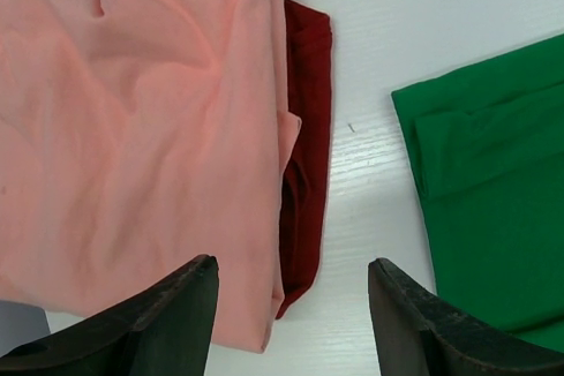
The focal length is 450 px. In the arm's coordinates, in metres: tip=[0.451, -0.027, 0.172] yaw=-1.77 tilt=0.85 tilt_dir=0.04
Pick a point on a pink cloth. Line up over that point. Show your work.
Pink cloth: at (115, 130)
Going straight down, the gripper lands at: (359, 221)
Error right in the picture ≈ -0.150 m
Error up in the picture ≈ 0.060 m
Picture right, in the arm's axes = (cos(yaw), sin(yaw)) = (cos(-1.77), sin(-1.77)) = (-0.198, -0.980)
Picture up, in the arm's axes = (-sin(yaw), cos(yaw)) = (0.980, -0.198)
Move = error right × picture right + error up × picture up = -0.150 × (-0.198, -0.980) + 0.060 × (0.980, -0.198) = (0.088, 0.135) m
Target = tip + move = (0.451, -0.027) + (0.088, 0.135) = (0.539, 0.108) m
Length of the move = √(0.088² + 0.135²) = 0.161 m
Lined up before moving (within 0.02 m)? 0.161 ≥ 0.02, so no
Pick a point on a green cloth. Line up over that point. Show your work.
Green cloth: at (541, 143)
Going straight down, the gripper lands at: (359, 221)
Error right in the picture ≈ 0.107 m
Error up in the picture ≈ 0.048 m
Picture right, in the arm's axes = (cos(yaw), sin(yaw)) = (cos(-1.77), sin(-1.77)) = (-0.198, -0.980)
Picture up, in the arm's axes = (-sin(yaw), cos(yaw)) = (0.980, -0.198)
Move = error right × picture right + error up × picture up = 0.107 × (-0.198, -0.980) + 0.048 × (0.980, -0.198) = (0.026, -0.114) m
Target = tip + move = (0.451, -0.027) + (0.026, -0.114) = (0.477, -0.141) m
Length of the move = √(0.026² + (-0.114)²) = 0.117 m
Lined up before moving (within 0.02 m)? 0.117 ≥ 0.02, so no
